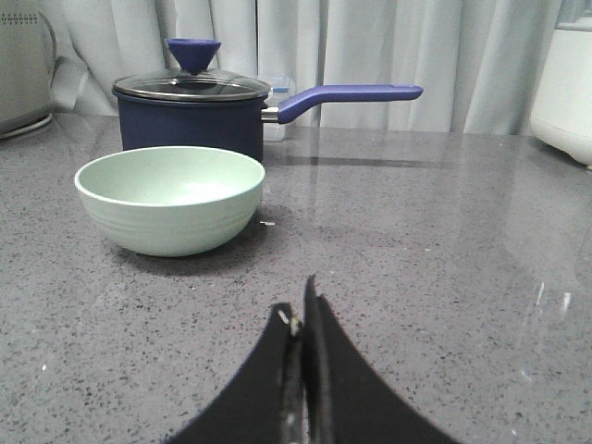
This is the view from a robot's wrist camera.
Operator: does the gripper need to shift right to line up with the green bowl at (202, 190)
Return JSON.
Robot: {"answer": false}
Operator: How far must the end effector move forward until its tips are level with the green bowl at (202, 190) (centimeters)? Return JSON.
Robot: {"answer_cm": 28.2}
